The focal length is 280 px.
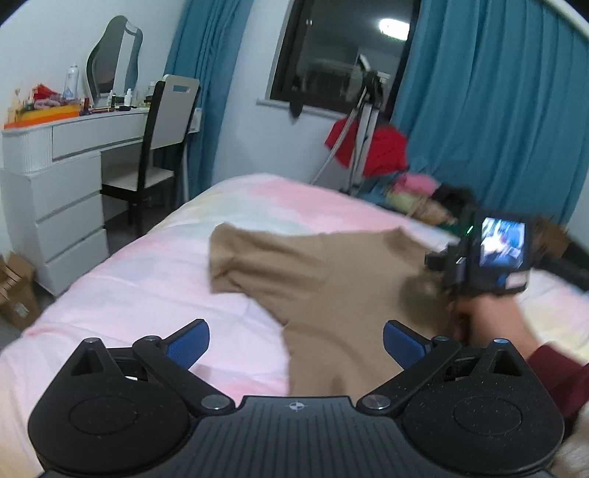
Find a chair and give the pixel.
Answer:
[162, 147]

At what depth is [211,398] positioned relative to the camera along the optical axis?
0.199 ft

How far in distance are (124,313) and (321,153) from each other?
155.0 centimetres

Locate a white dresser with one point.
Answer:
(55,184)

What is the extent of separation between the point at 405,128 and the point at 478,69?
2.149ft

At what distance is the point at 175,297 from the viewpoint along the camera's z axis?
0.272 metres

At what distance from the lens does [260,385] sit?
0.210m

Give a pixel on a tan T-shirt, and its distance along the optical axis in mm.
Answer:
[313, 265], 362 mm

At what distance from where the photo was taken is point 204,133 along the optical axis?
63.11 inches

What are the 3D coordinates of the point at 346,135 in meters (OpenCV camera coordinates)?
(0.232, -0.555, 1.179)

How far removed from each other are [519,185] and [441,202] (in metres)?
0.736

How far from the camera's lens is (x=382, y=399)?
61 millimetres

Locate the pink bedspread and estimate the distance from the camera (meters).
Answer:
[155, 286], 0.276 meters

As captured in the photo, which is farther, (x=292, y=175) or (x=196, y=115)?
(x=292, y=175)

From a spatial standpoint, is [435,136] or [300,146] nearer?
[435,136]

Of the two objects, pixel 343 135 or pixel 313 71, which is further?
pixel 313 71

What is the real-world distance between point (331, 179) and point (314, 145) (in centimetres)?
24.1

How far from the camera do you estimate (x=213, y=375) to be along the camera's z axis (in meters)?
0.207

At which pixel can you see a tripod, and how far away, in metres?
(363,121), 0.980 metres

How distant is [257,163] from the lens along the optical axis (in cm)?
169.8

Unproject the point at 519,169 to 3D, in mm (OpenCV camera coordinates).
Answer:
(1420, -540, 1250)

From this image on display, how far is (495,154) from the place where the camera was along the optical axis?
129.7 centimetres
